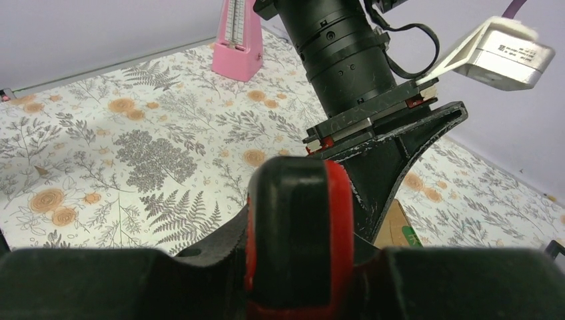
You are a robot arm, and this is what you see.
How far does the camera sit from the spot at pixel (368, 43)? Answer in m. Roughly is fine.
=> Approx. 0.19 meters
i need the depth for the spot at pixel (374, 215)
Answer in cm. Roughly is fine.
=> Approx. 20 centimeters
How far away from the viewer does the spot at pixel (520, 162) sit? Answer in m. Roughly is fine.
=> Approx. 0.58 meters
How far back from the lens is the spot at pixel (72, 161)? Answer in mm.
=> Approx. 444 millimeters
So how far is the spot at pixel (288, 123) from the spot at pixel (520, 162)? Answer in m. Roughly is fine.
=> Approx. 0.48 meters
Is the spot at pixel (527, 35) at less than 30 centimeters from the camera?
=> Yep
